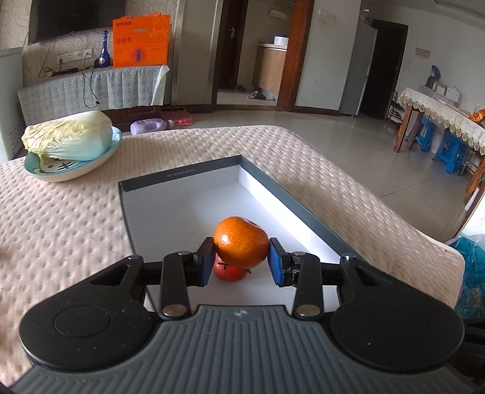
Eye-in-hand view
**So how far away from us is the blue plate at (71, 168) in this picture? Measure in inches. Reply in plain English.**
The range from the camera to the blue plate at (71, 168) is 10.5 inches.

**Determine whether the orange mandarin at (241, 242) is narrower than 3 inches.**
yes

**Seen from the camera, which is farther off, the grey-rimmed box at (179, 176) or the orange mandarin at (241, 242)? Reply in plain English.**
Of the grey-rimmed box at (179, 176) and the orange mandarin at (241, 242), the one sitting further away is the grey-rimmed box.

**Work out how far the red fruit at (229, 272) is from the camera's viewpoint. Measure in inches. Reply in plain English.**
In this image, the depth of the red fruit at (229, 272) is roughly 7.2 inches.

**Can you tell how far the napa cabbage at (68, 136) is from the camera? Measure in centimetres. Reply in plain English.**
Looking through the camera, the napa cabbage at (68, 136) is about 28.0 centimetres away.

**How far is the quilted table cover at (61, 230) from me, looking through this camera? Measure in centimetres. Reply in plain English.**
The camera is separated from the quilted table cover at (61, 230) by 20.9 centimetres.

